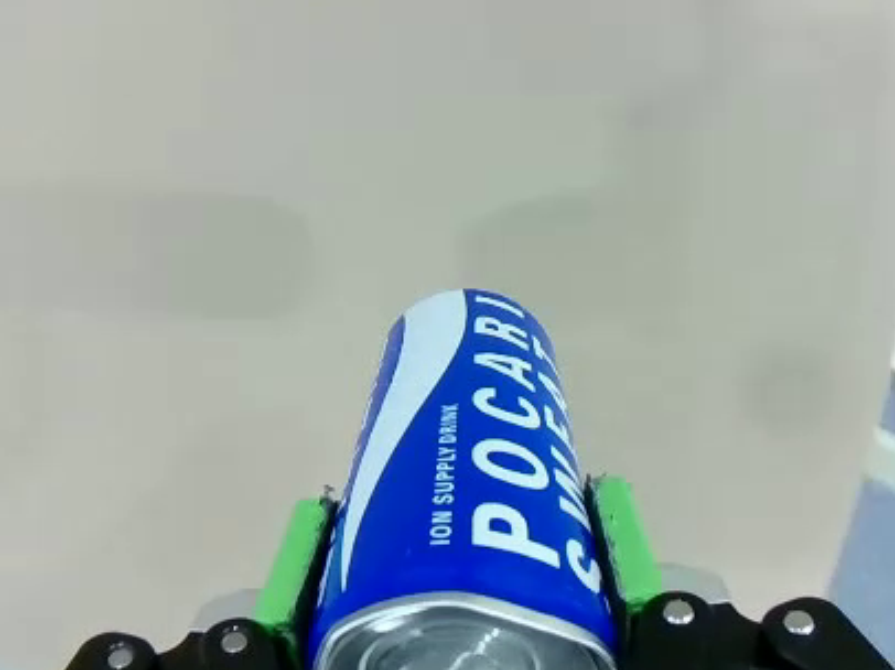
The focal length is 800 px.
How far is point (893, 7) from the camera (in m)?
0.281
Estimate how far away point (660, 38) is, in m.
0.286
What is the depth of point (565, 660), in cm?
10.8
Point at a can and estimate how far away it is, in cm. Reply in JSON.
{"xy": [464, 666], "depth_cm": 10.6}
